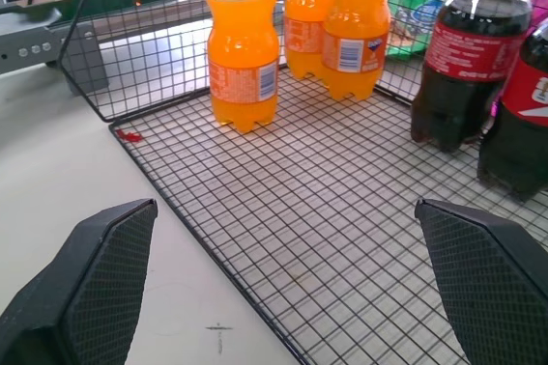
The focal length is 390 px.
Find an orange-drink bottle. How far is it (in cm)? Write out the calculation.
Pixel: (244, 45)
Edges: (208, 48), (278, 48)
Size in the image = 278 - 208 = 70 px
Real size: about 5.8 cm
Distance = focal length * real size / size in the image = 390 * 5.8 / 70 = 32.3 cm
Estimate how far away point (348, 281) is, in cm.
23.8
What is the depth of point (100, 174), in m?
0.32
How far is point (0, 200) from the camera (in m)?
0.29
